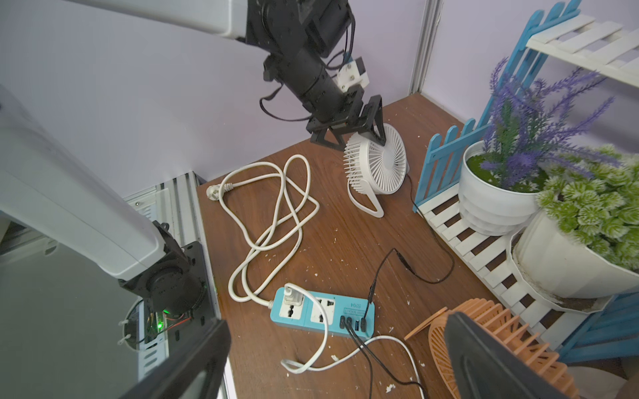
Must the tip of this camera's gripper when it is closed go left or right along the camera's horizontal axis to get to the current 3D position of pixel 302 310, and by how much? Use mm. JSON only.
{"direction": "left", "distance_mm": 35}

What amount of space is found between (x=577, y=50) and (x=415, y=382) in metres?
0.441

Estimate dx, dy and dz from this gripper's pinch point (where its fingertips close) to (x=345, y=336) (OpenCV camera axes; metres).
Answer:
(0.032, 0.142, 0.245)

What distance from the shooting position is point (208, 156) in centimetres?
60.2

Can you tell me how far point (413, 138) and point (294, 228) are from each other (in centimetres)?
39.1

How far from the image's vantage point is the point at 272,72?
310mm

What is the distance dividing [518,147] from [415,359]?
30.8 centimetres

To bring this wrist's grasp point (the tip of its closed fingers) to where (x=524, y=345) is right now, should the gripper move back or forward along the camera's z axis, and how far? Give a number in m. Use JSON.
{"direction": "forward", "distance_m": 0.135}

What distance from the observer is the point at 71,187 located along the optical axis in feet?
0.711

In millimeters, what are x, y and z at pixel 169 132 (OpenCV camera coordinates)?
(-363, -149, 522)

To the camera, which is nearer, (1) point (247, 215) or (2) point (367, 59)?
(1) point (247, 215)

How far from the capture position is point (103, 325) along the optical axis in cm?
39.3

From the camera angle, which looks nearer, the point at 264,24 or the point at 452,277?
the point at 264,24

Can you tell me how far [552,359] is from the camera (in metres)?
0.215

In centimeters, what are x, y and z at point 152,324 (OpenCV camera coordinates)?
(-29.4, 19.7, 38.1)

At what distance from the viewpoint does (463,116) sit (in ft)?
2.122

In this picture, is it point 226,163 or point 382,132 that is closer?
point 382,132

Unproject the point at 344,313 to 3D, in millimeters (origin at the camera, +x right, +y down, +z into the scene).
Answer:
(31, 158, 338)

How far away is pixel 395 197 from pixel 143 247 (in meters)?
0.445

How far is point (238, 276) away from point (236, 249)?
0.184 feet

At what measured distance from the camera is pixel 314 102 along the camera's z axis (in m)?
0.343

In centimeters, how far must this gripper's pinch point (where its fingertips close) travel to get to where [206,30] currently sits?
27.8

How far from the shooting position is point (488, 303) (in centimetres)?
26.4

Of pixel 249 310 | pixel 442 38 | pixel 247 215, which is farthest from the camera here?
pixel 442 38

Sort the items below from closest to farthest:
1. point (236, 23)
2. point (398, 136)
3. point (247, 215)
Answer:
point (236, 23), point (398, 136), point (247, 215)

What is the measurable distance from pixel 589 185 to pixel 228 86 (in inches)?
24.85

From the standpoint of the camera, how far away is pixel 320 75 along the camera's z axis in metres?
0.330
